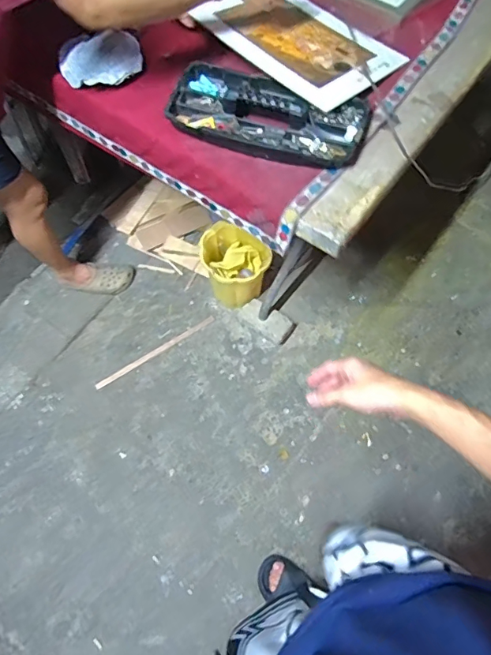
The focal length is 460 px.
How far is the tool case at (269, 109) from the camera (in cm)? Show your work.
Edge pixels: (170, 96), (364, 141)
Physical size ≈ 37.8 cm
Size in the image = √((364 − 170)² + (141 − 96)²) = 199 px
Depth = focal length × physical size / size in the image = 460 × 37.8 / 199 = 87.4 cm
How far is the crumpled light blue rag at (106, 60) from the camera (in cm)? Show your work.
Edge pixels: (58, 63), (143, 57)
Physical size ≈ 17.7 cm
Size in the image = √((143 − 58)² + (63 − 57)²) = 85 px
Depth = focal length × physical size / size in the image = 460 × 17.7 / 85 = 95.8 cm
